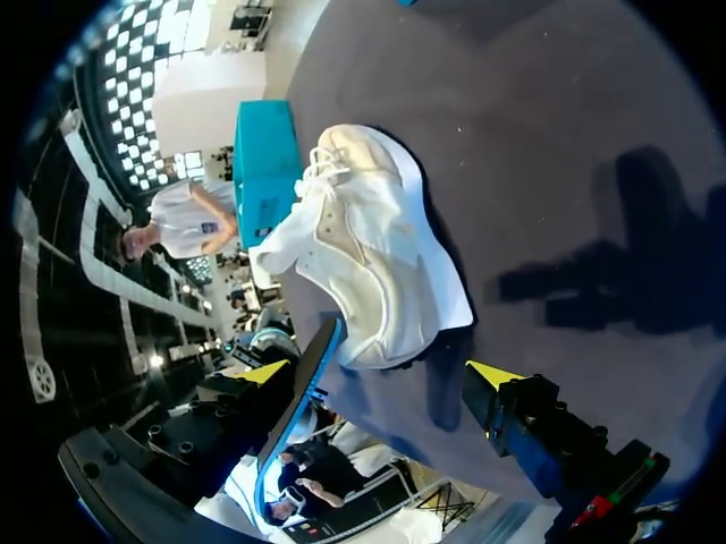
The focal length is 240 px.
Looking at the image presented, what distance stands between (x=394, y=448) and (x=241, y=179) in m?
0.972

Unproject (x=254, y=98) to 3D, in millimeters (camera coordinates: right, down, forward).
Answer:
(-2923, -4255, 3831)

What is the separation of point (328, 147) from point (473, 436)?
39.3cm

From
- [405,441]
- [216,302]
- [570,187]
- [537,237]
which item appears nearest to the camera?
[570,187]

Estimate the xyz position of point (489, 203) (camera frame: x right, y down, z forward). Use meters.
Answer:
(0.090, -0.061, 0.172)

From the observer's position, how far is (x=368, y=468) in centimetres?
126.5

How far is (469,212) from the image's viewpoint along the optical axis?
0.191 metres

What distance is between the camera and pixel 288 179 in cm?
46.2

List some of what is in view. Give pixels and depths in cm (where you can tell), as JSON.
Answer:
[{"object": "white shoe", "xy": [363, 251], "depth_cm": 17.7}, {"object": "insole", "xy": [297, 397]}]

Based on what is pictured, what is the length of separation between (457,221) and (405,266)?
6.7cm

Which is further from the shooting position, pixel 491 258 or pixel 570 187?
pixel 491 258

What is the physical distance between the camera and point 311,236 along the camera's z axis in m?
0.180

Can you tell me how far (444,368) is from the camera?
0.261 m

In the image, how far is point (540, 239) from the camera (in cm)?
14.4

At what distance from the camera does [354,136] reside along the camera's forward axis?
8.65 inches

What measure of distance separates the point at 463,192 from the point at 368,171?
0.296ft

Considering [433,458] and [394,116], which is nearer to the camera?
[394,116]

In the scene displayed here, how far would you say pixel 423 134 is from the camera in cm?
20.4
